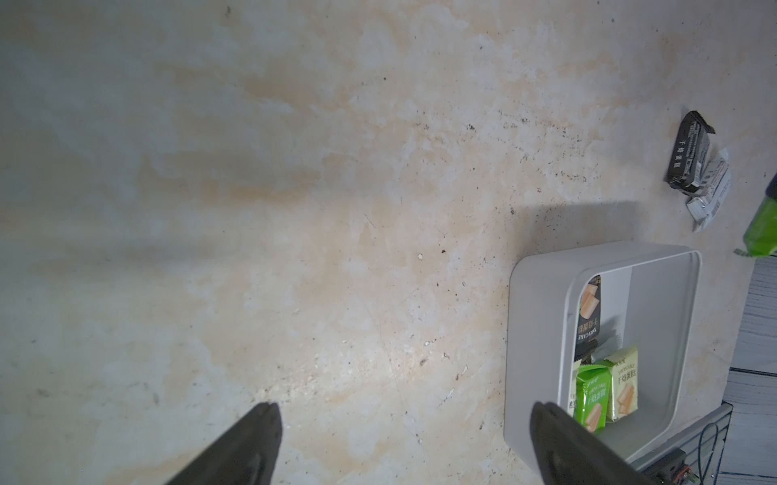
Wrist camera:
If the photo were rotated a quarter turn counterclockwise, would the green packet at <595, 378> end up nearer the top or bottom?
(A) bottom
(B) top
B
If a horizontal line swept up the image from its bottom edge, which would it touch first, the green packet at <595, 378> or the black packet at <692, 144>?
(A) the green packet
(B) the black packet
A
